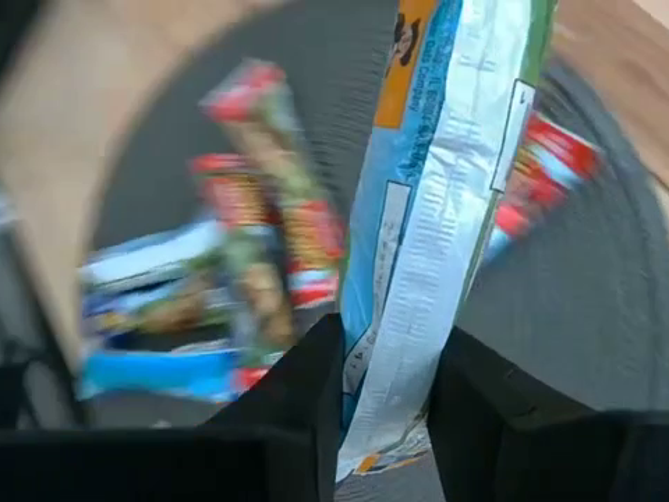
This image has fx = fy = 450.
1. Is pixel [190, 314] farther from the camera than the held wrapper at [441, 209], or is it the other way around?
pixel [190, 314]
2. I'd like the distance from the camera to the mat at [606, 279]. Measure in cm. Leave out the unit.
18.9
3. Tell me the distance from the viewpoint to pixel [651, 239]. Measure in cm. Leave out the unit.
18.2
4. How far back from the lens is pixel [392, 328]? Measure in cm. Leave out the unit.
8.1
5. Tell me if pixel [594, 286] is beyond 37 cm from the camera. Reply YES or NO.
NO
